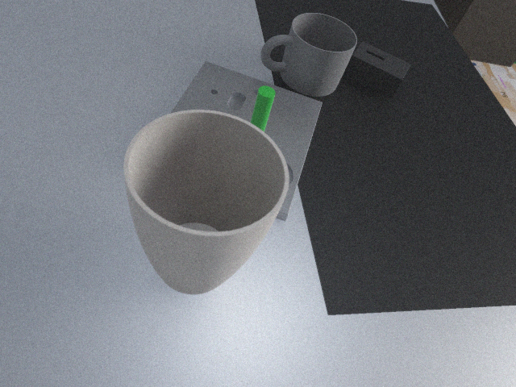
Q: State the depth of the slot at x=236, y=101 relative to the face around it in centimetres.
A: 0.5
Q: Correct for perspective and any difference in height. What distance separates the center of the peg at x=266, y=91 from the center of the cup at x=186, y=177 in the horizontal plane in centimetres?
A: 14.0
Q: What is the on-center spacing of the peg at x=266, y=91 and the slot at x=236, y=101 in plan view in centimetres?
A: 4.6
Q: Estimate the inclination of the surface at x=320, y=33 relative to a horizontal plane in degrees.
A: 89
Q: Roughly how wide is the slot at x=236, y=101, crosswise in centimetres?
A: 1.5
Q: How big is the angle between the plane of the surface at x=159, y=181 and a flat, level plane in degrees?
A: 81
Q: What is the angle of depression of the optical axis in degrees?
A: 51
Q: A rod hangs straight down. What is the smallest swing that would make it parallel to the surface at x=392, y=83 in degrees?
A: 0
